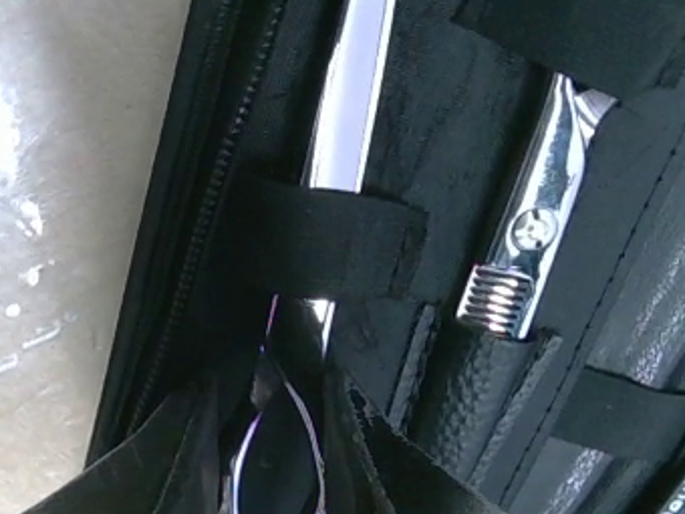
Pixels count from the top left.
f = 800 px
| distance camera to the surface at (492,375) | 152 millimeters |
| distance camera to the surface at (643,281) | 156 millimeters |
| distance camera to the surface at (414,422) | 160 millimeters |
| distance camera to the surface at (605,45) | 128 millimeters |
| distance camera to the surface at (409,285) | 147 millimeters |
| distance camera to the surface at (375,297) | 144 millimeters |
